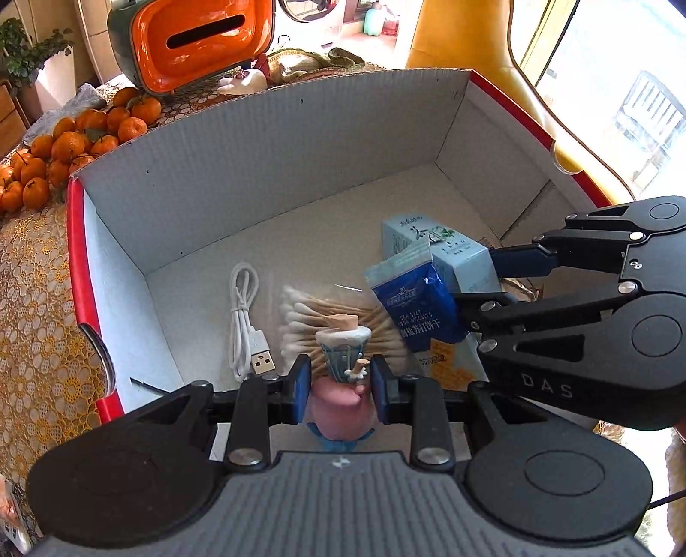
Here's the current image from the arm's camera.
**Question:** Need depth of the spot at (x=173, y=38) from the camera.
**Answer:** The spot at (x=173, y=38) sits about 235 mm away.

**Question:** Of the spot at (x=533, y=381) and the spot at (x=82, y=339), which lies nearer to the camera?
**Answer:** The nearer one is the spot at (x=533, y=381).

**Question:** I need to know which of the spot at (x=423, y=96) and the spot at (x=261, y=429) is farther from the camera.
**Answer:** The spot at (x=423, y=96).

